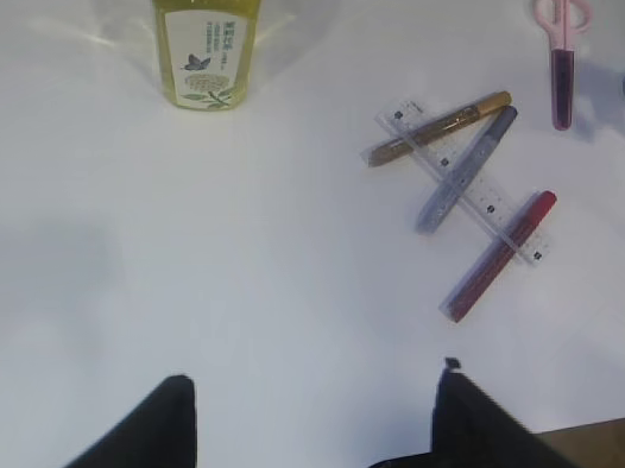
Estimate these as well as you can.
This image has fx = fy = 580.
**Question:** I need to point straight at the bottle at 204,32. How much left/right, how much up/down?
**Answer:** left 2.3 inches, up 2.9 inches

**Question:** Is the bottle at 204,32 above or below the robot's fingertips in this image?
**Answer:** above

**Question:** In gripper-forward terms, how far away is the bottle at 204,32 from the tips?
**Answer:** approximately 9.5 inches

